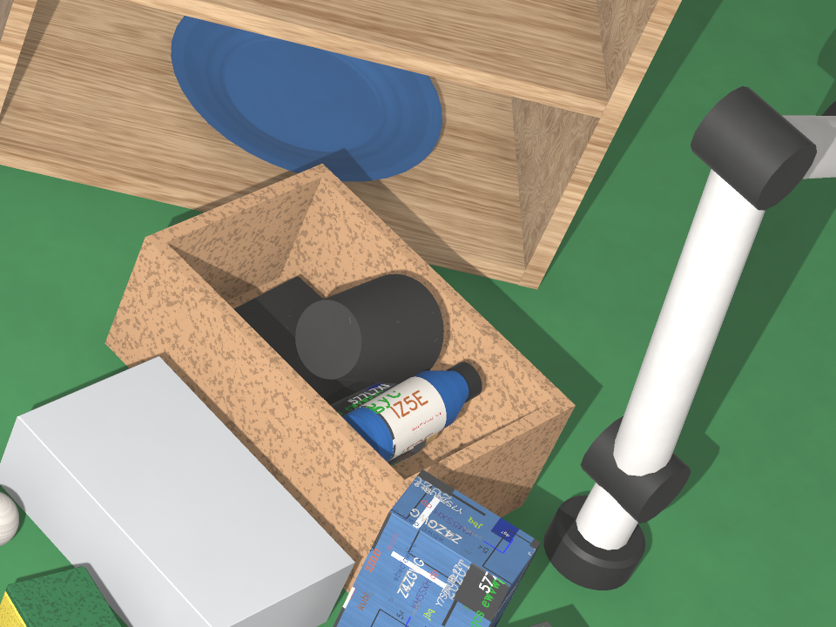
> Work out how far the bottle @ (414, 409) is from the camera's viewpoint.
Around 2.45m.
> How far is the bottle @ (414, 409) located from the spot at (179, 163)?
It comes to 0.38m.
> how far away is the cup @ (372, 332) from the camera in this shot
Approximately 2.44m.
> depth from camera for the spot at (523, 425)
Its depth is about 2.46m.
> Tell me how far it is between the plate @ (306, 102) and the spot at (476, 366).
approx 0.39m
